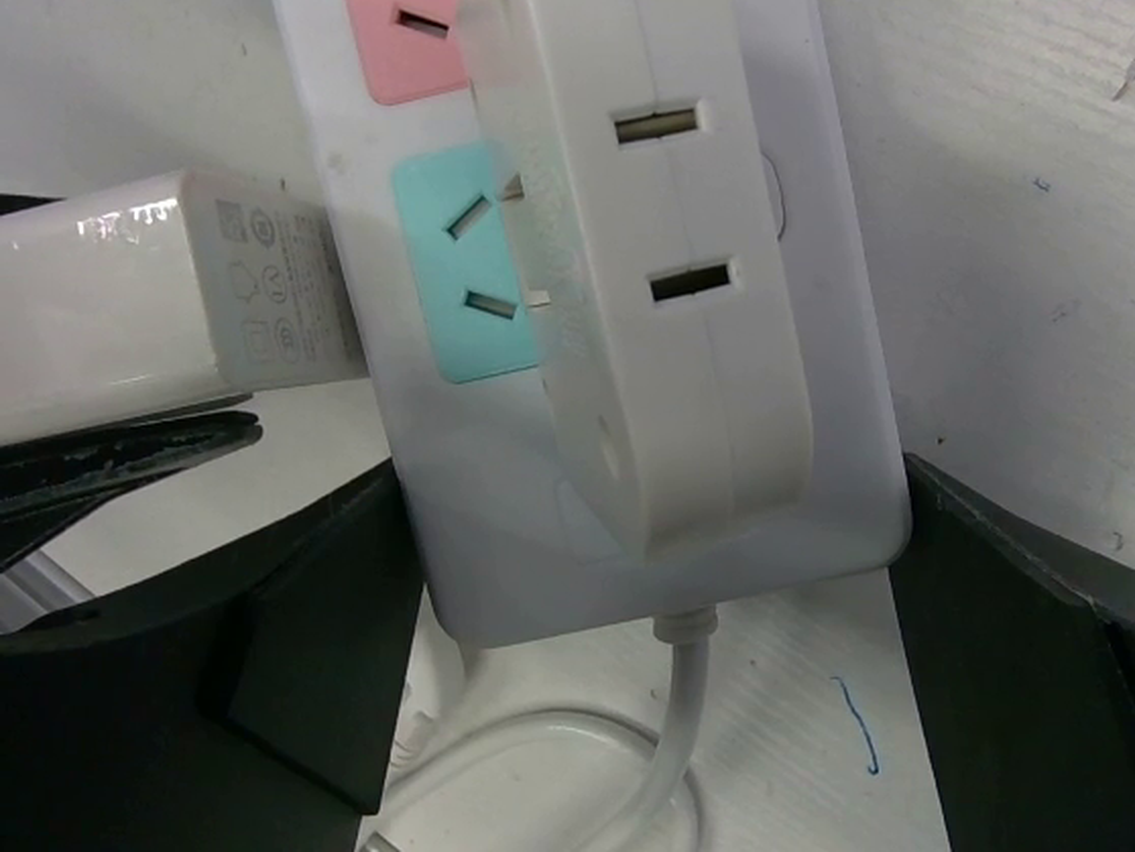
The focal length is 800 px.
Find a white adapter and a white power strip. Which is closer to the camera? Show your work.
White adapter: pixel (173, 291), depth ≈ 9.6 cm
White power strip: pixel (521, 562), depth ≈ 12.2 cm
Compare the depths: 9.6 < 12.2
Closer: white adapter
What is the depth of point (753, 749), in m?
0.183
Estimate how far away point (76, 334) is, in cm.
9.7
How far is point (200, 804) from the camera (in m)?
0.074
